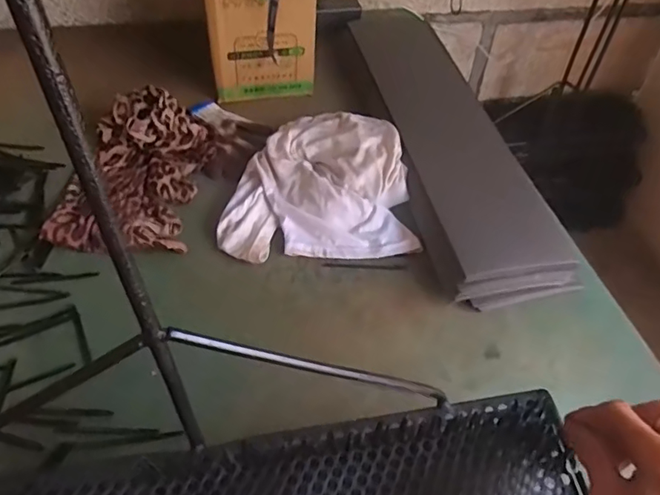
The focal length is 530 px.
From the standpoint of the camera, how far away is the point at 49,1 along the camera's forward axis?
93.4 centimetres

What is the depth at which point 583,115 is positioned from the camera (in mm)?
1228

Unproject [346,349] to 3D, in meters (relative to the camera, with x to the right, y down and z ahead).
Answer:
(0.019, 0.113, 0.591)

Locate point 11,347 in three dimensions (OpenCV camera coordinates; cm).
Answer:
(-34.3, 10.8, 57.2)

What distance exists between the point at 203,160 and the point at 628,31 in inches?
46.26

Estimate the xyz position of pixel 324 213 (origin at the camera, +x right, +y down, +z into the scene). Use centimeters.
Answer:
(-0.7, -4.4, 68.4)

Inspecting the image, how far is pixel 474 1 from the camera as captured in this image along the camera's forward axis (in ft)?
3.83

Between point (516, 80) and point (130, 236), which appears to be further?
point (516, 80)

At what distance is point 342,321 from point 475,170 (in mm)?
334

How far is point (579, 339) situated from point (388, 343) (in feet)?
0.74

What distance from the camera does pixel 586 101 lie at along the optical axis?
120.8 cm

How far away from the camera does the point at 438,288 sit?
639mm

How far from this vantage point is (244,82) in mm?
843

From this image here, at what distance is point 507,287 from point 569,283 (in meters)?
0.09

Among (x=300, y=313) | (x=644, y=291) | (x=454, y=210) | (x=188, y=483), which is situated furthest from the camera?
(x=644, y=291)

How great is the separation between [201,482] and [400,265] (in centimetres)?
35.5

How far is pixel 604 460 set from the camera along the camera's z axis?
33.7 cm

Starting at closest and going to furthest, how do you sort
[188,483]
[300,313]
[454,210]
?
[188,483] → [300,313] → [454,210]

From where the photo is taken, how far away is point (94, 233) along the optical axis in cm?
64.3

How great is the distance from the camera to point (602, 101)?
120.2cm

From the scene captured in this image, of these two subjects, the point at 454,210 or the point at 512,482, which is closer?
the point at 512,482

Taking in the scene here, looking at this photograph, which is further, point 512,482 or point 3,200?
point 3,200

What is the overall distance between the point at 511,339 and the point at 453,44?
0.87m
